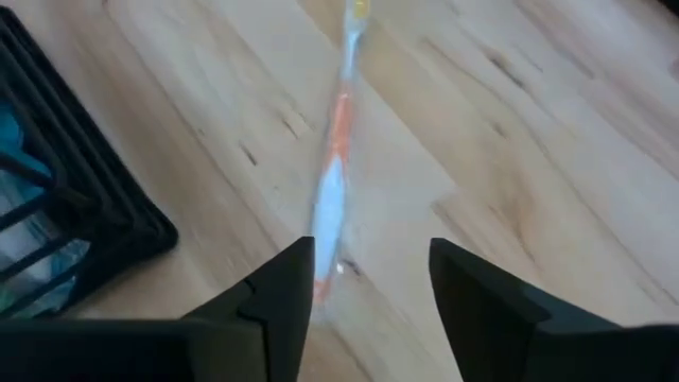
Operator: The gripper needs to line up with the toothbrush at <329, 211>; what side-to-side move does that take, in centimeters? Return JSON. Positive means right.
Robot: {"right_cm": -1.6}
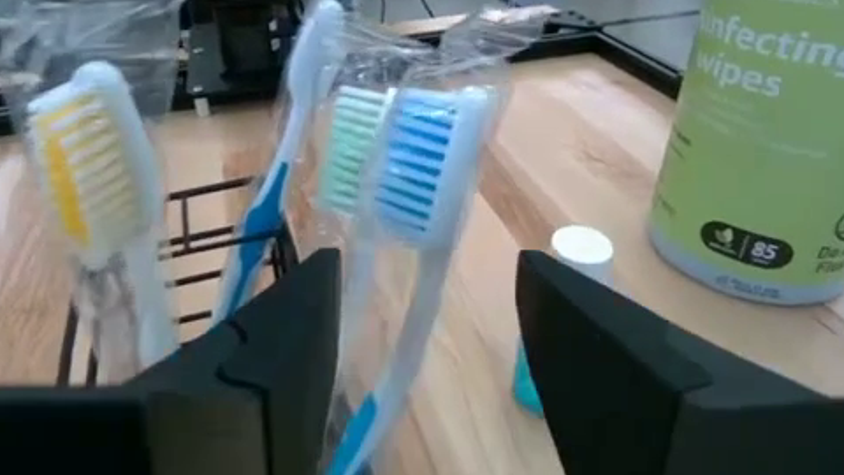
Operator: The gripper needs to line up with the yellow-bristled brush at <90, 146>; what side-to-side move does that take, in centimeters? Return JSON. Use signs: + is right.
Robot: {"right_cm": -5.7}
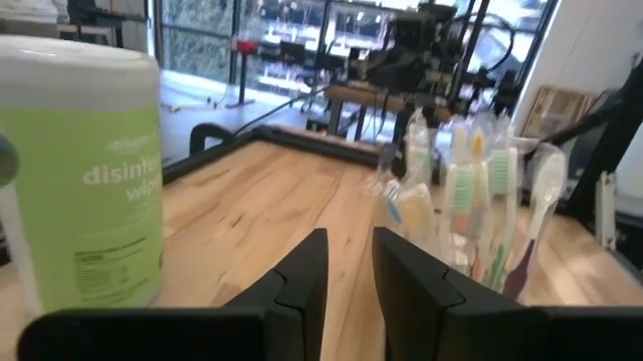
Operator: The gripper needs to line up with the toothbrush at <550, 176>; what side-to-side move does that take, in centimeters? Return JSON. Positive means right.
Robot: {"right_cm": 12.5}
